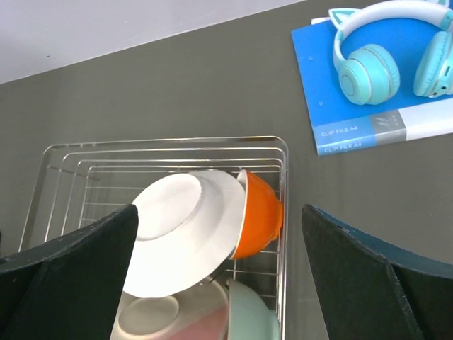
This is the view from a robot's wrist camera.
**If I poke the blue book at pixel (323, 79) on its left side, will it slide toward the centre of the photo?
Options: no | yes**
no

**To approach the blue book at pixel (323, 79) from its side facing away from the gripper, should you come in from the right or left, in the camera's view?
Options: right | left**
right

